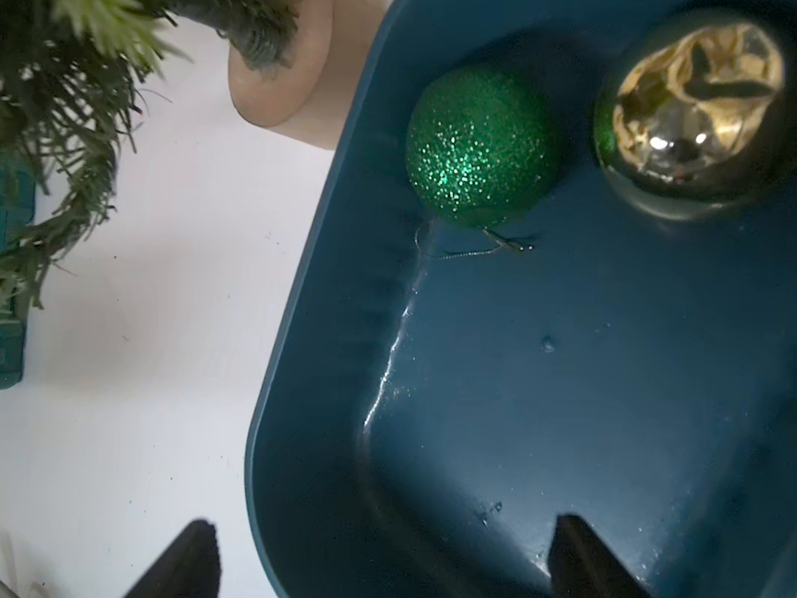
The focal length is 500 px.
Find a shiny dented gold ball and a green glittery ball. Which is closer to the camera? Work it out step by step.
Shiny dented gold ball: pixel (708, 123), depth ~ 13.0 cm
Green glittery ball: pixel (482, 142), depth ~ 17.0 cm
Compare the depths: 13.0 < 17.0
Closer: shiny dented gold ball
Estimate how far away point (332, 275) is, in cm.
21.3
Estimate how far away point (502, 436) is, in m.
0.211
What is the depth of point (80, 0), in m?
0.077
